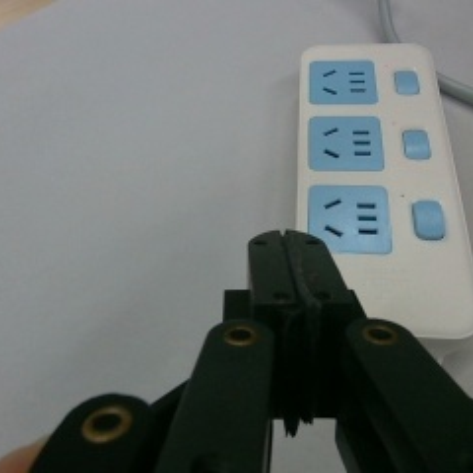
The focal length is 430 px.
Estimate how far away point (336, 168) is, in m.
0.20
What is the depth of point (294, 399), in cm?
8.0
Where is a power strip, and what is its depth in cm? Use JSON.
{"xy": [379, 205], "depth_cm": 18.7}
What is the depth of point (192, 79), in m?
0.28
